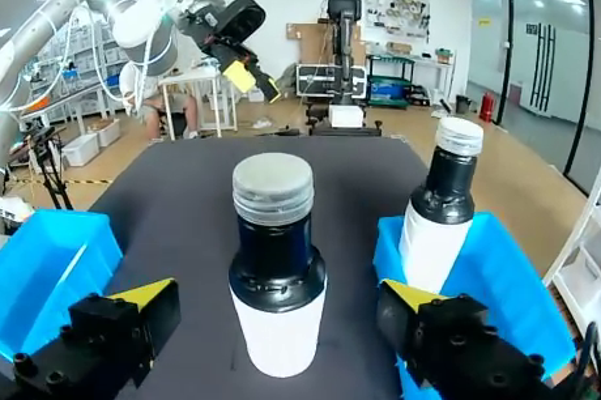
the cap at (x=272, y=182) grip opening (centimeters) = 3.7
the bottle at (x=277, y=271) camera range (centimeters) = 14.4
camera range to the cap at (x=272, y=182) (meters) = 0.126
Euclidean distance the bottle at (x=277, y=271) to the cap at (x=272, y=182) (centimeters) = 5.1
